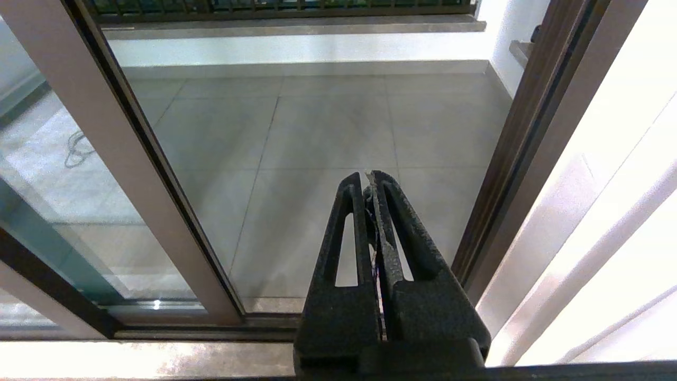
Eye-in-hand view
Depth difference? point (117, 249) vs. point (521, 191). Report lengths in mm.
284 millimeters
between point (558, 164) and point (163, 35) which is further from camera
point (163, 35)
What depth does the camera see point (653, 192) at (mm)?
334 millimeters
I want the one farther from the camera, point (389, 83) or point (268, 132).
point (389, 83)
